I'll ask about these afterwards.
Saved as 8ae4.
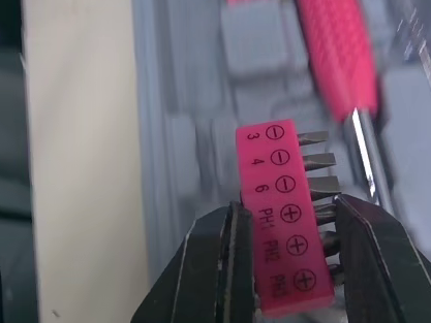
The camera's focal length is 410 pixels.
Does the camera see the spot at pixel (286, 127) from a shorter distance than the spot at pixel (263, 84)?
Yep

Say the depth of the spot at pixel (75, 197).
Approx. 16.1 cm

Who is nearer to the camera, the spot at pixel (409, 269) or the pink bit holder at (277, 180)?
The spot at pixel (409, 269)

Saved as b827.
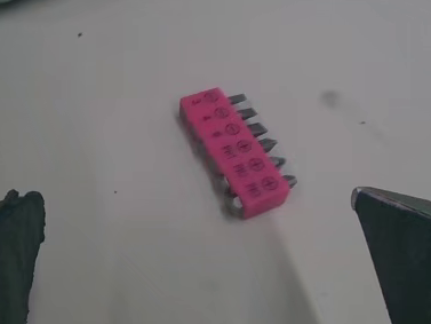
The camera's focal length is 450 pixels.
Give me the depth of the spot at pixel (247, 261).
Approx. 13.0 cm

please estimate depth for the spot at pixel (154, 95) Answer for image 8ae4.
Approx. 14.5 cm

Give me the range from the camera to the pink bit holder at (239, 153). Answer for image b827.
Approx. 14.1 cm

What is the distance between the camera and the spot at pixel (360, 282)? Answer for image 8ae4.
Approx. 7.4 cm

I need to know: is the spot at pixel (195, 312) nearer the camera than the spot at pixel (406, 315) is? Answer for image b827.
Nope

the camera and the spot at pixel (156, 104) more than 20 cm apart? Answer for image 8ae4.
Nope

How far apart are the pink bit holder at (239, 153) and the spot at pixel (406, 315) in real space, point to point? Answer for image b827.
Approx. 7.0 cm

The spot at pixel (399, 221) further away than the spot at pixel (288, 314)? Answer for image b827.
Nope

